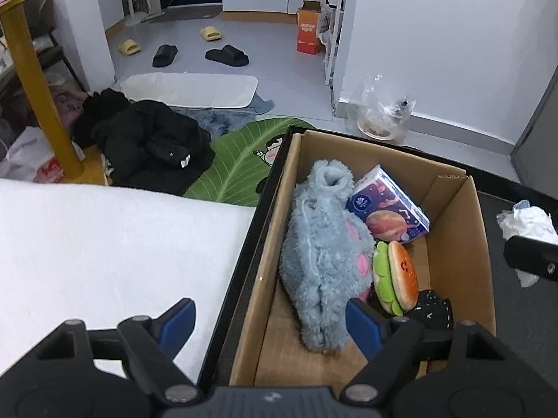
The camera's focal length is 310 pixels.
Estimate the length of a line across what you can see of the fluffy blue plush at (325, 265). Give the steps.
Real size ≈ 15.0 cm
Endpoints: (318, 353), (334, 159)
Size in the image = √((334 - 318)² + (353 - 159)²) = 195 px
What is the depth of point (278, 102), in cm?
123.6
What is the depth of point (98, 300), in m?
0.26
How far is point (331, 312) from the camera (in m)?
0.19
